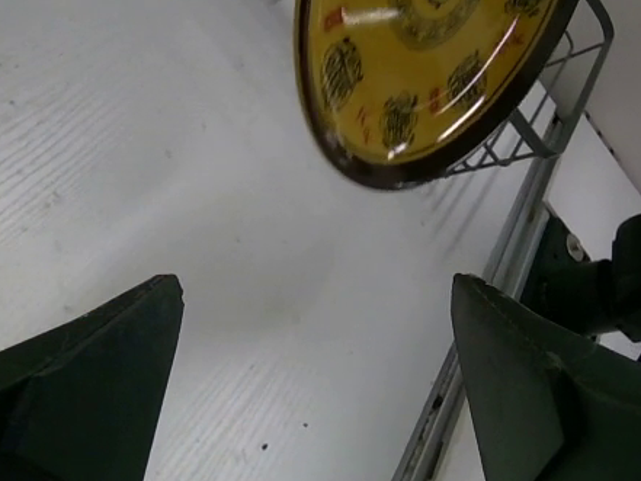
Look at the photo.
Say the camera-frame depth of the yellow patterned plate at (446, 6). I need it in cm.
Maybe 19.8 cm.
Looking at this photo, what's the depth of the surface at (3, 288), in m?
About 0.257 m.
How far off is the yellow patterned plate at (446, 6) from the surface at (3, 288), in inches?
8.7 in
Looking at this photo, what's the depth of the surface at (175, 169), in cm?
About 32.6 cm from the camera.
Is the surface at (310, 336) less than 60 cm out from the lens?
Yes.
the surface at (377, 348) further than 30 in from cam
No.
